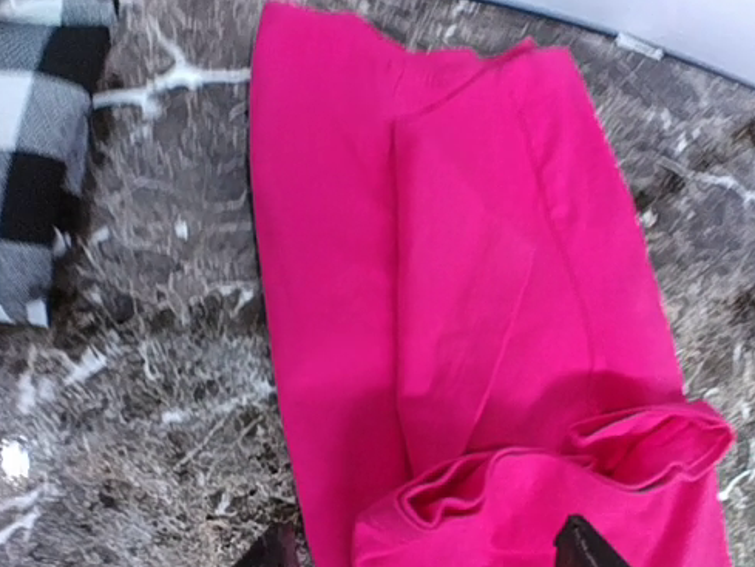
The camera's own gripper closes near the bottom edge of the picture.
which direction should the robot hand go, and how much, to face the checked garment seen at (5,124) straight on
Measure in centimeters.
16.3 to the left, 7.2 up
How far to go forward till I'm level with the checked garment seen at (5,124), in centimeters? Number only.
10.4
